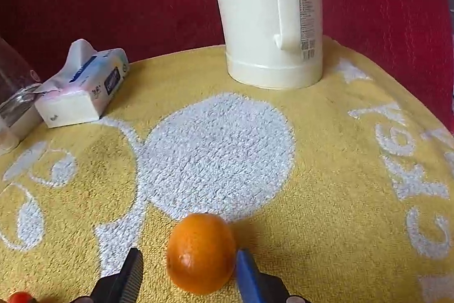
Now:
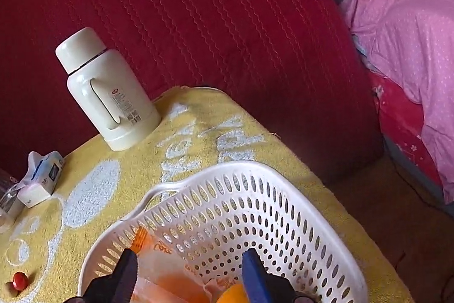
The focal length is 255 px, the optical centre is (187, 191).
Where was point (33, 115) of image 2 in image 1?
[79, 7]
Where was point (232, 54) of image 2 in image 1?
[349, 30]
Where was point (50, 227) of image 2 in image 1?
[103, 191]
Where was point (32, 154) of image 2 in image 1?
[78, 43]
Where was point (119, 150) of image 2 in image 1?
[257, 87]
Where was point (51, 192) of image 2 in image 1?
[102, 112]
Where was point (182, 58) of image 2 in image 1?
hidden
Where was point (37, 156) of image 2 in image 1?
[88, 48]
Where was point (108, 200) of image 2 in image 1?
[277, 185]
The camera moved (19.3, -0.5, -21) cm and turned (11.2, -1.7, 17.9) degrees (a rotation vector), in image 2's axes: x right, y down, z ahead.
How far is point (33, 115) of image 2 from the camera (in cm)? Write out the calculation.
Match in image 1: (79, 7)
Lens distortion: too large to triangulate
Estimated depth ≈ 95.6 cm
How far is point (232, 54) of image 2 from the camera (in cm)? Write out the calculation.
Match in image 1: (349, 30)
Lens distortion: too large to triangulate
Estimated depth ≈ 85.2 cm
